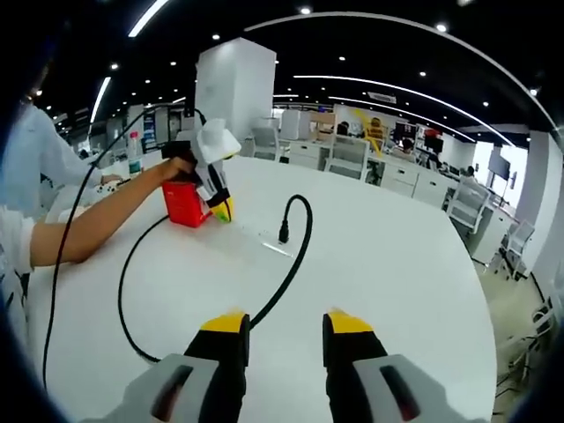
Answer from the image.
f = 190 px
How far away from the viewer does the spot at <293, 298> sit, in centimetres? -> roughly 24.0 centimetres
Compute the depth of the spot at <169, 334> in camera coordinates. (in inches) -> roughly 6.5 inches
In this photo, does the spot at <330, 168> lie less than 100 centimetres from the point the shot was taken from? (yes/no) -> no
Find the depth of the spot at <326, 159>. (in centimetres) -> roughly 214.3 centimetres
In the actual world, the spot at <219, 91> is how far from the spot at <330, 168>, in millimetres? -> roughly 2147 millimetres
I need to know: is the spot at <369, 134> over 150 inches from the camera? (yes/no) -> no
